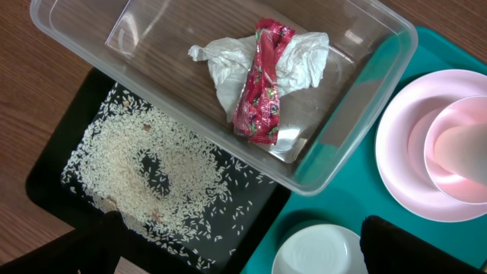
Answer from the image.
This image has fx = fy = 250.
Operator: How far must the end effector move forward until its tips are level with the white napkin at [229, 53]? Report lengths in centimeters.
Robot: 20.2 centimeters
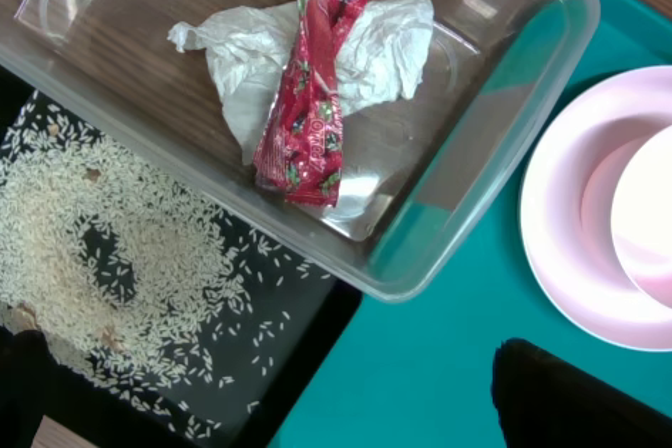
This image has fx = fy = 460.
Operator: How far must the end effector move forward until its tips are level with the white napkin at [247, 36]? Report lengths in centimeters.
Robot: 20.2 centimeters
